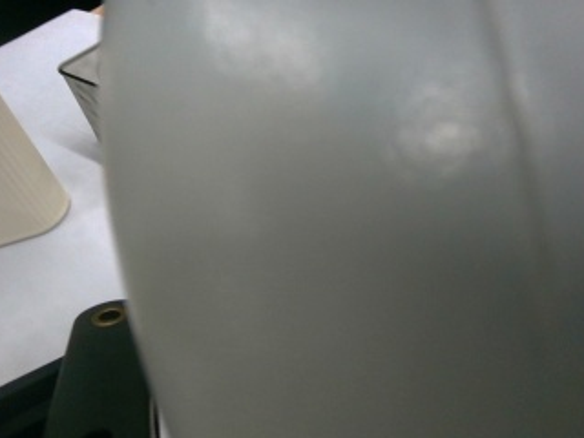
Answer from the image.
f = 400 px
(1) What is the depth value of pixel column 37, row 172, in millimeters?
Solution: 288 mm.
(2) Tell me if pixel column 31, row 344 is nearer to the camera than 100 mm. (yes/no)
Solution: No.
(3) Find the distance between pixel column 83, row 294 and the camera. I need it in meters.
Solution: 0.277 m.
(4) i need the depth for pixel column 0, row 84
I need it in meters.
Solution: 0.449 m.
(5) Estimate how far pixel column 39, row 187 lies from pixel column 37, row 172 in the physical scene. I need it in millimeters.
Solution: 11 mm.
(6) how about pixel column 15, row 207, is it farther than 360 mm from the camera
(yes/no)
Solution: No.
